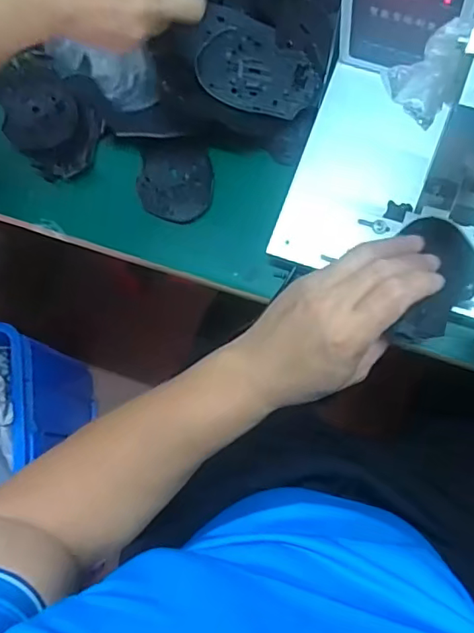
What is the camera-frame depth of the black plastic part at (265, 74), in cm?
49.0
